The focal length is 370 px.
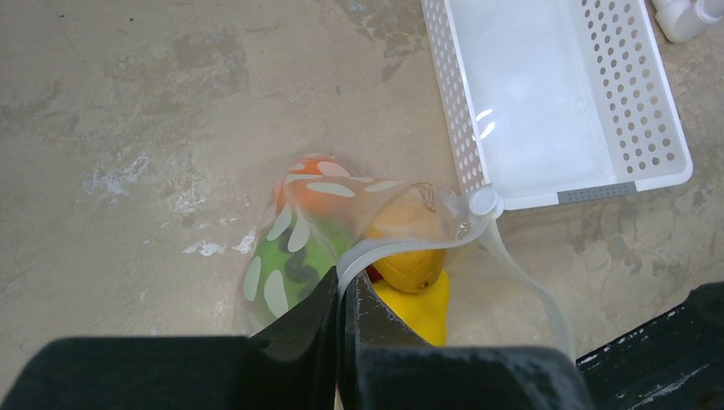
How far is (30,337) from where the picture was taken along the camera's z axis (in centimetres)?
33.6

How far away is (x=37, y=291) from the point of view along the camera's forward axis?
1.124ft

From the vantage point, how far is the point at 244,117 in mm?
391

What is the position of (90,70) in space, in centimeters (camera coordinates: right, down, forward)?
(-29.3, -14.5, 38.2)

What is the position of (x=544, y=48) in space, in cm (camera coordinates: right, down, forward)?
(21.4, -19.4, 44.0)

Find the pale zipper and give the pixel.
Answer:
(400, 248)

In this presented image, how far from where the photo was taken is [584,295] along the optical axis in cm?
40.0

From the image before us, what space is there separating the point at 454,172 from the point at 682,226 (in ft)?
0.92

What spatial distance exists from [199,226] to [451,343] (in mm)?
282

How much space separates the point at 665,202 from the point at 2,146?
2.362 ft

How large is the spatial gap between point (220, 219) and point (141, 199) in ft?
0.27

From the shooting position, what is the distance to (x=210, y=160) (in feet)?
1.25

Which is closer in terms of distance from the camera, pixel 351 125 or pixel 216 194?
pixel 216 194

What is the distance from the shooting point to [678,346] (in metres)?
0.40

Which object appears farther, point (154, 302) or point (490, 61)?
point (490, 61)

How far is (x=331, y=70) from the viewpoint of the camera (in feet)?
1.35

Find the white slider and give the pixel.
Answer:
(485,201)

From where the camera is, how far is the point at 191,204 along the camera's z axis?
14.59 inches

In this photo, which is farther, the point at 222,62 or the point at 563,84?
the point at 563,84
